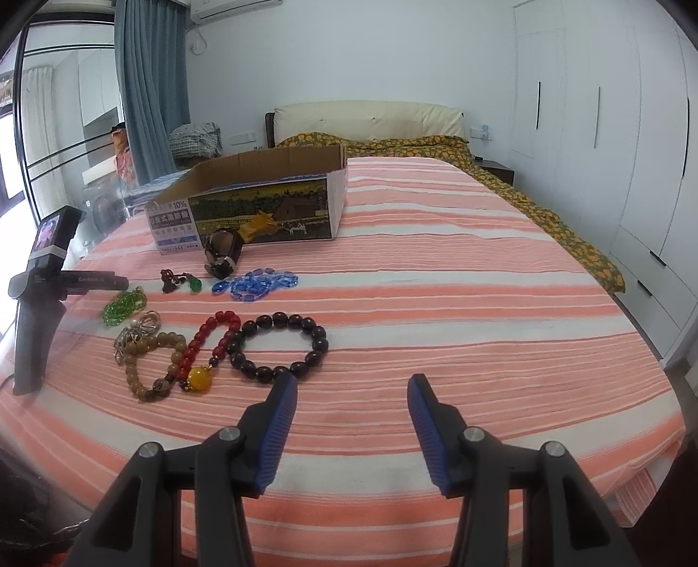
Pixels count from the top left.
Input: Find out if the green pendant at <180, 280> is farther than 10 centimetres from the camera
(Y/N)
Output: Y
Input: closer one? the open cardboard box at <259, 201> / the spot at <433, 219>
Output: the open cardboard box at <259, 201>
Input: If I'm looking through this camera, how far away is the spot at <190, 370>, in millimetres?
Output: 190 millimetres
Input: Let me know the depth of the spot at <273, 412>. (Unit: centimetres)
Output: 8.8 centimetres
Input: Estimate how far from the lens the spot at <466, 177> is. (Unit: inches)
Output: 24.4 inches
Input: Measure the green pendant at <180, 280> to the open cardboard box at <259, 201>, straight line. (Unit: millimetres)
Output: 133 millimetres
